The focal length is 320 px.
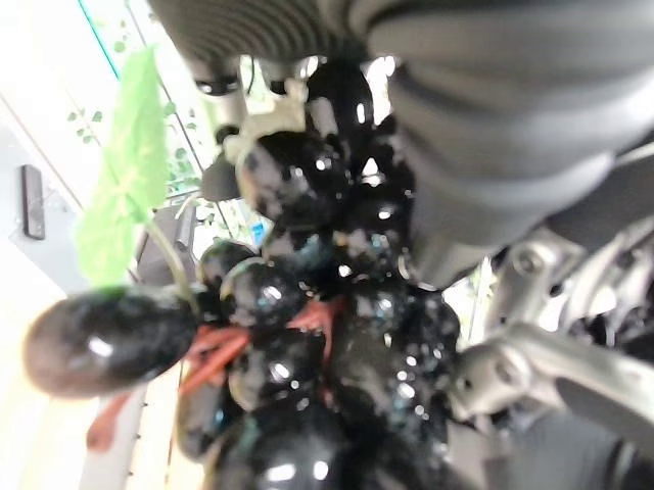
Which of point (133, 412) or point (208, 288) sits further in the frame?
point (133, 412)

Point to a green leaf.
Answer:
(118, 194)

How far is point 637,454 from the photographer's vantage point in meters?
0.088

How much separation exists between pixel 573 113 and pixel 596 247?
0.162 ft

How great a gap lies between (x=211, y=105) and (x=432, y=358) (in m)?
0.122

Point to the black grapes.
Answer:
[307,337]

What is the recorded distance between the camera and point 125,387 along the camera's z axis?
0.085 metres

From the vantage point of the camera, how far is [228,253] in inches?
4.59

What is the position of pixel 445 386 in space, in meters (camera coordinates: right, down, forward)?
(0.034, 0.038, 0.099)

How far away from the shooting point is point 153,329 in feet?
0.286

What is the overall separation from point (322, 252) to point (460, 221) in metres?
0.052

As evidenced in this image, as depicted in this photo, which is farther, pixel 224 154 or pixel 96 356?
pixel 224 154

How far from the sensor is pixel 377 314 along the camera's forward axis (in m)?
0.097

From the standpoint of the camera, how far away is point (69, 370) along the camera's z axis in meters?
0.077

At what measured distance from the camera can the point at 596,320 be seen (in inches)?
4.43

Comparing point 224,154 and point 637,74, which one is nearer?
point 637,74

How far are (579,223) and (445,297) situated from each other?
0.051 m

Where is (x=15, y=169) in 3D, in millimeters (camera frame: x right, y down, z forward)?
(-454, -132, 452)

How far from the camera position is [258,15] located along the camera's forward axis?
7.3 cm
